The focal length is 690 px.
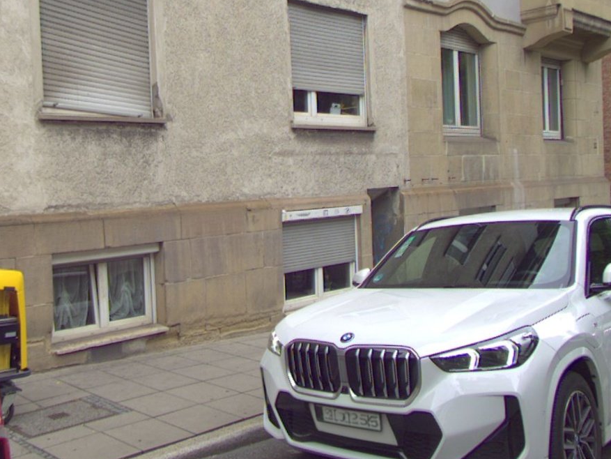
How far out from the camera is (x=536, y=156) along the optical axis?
1544 cm

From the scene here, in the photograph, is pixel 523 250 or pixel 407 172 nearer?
pixel 523 250

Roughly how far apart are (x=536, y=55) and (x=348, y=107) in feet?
19.9

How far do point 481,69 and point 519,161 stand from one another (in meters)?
1.96

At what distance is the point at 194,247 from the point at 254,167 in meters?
1.48

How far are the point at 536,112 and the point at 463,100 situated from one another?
96.7 inches

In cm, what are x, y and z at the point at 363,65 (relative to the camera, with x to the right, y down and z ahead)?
(84, -240, 1089)

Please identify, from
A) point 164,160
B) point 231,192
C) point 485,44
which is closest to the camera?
point 164,160

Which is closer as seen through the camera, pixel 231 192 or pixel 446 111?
pixel 231 192

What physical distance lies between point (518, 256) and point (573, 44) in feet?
37.9

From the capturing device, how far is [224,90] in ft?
27.8

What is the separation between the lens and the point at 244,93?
342 inches

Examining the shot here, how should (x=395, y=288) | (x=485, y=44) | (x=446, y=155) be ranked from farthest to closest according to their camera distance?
(x=485, y=44)
(x=446, y=155)
(x=395, y=288)

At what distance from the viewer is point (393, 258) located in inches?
224

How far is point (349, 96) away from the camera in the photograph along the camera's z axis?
36.6 ft

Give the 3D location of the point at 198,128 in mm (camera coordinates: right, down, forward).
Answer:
(-1269, -1148, 8143)

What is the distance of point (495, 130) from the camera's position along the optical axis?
14.3m

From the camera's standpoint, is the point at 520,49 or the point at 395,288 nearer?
the point at 395,288

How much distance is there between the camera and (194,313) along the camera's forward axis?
7.99 metres

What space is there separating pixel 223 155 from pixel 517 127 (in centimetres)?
819

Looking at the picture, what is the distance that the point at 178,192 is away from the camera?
7915 millimetres

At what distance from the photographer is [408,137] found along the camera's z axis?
11.7 meters

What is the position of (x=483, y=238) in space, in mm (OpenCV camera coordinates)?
(1283, 63, 5542)
